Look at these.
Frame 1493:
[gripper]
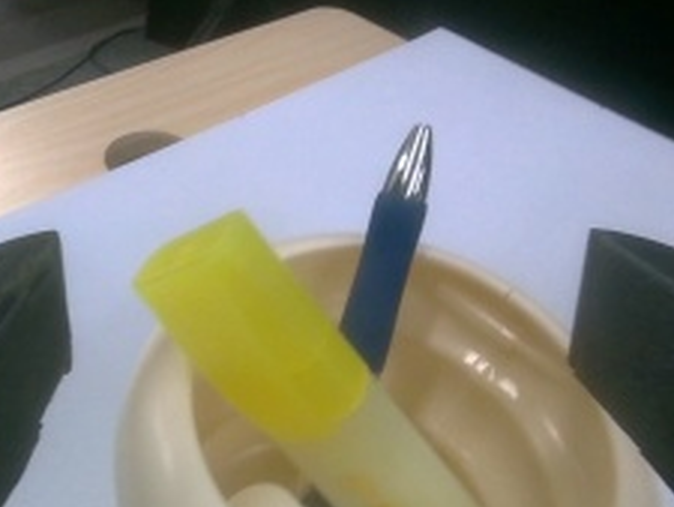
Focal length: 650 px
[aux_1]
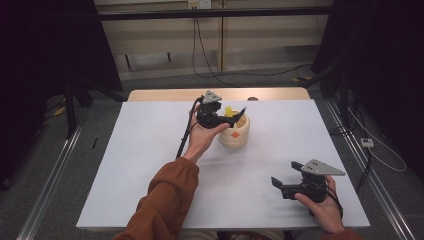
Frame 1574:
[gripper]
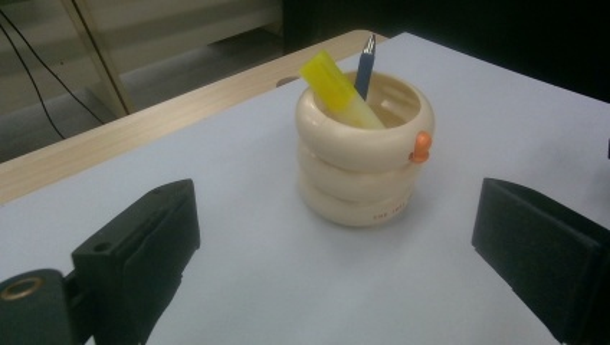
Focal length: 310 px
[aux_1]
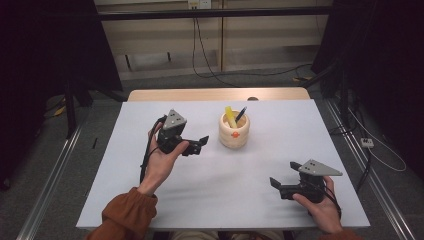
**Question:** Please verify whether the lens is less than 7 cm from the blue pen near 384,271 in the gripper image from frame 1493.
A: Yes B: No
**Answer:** B

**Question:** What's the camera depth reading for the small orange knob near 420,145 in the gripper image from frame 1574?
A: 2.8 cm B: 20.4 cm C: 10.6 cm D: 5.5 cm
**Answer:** B

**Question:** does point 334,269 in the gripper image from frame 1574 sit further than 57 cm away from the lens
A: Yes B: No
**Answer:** B

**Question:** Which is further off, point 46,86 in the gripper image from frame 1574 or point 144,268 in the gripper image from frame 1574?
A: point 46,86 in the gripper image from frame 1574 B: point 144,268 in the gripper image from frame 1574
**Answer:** A

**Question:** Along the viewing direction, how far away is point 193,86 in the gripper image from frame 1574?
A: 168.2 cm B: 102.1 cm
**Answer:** A

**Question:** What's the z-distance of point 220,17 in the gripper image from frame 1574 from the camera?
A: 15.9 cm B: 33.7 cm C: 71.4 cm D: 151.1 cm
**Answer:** D

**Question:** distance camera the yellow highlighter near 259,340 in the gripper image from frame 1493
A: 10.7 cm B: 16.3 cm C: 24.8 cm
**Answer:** A

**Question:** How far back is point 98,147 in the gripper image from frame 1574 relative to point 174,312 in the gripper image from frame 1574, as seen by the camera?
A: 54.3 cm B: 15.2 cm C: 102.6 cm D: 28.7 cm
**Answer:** B

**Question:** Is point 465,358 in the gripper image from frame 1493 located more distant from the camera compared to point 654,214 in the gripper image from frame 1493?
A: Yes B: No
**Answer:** B

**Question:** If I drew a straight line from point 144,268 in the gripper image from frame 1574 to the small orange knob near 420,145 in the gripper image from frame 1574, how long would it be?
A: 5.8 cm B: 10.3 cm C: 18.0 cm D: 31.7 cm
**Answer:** C

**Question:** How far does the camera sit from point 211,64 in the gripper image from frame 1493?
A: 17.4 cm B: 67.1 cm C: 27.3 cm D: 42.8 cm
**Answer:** D

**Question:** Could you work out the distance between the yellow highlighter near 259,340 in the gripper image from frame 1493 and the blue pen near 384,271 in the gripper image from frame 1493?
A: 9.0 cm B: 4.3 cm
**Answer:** B

